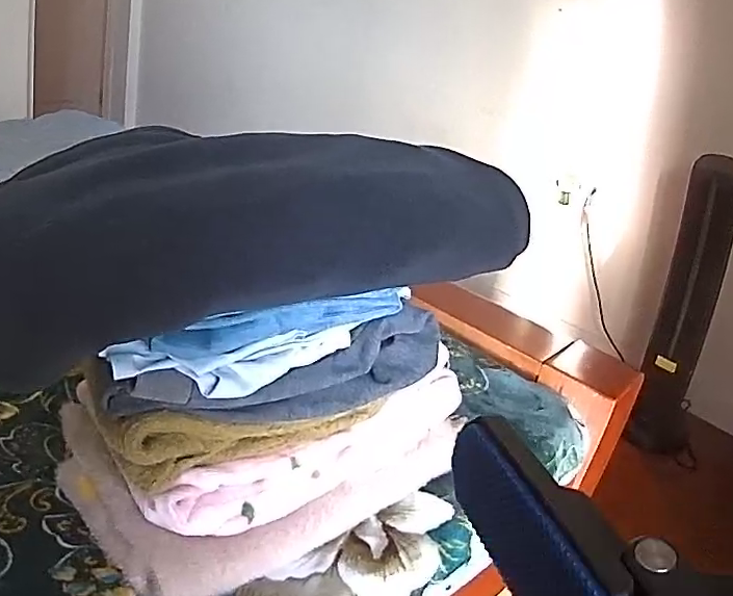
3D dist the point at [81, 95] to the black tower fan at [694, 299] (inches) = 137.2
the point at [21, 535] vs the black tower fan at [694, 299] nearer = point at [21, 535]
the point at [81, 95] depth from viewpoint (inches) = 136.1
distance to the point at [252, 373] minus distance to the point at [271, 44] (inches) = -87.6
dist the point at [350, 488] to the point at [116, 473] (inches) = 7.1
